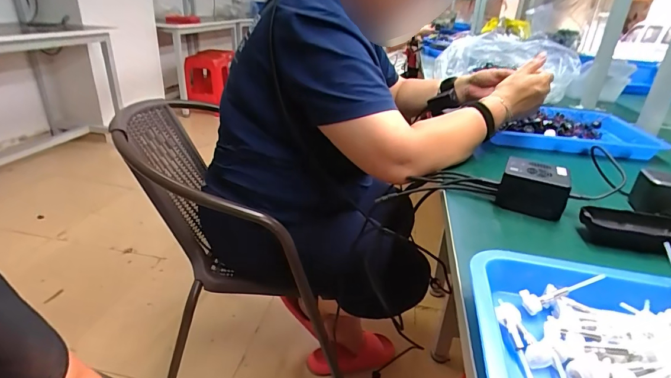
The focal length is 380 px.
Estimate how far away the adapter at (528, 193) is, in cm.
50.0
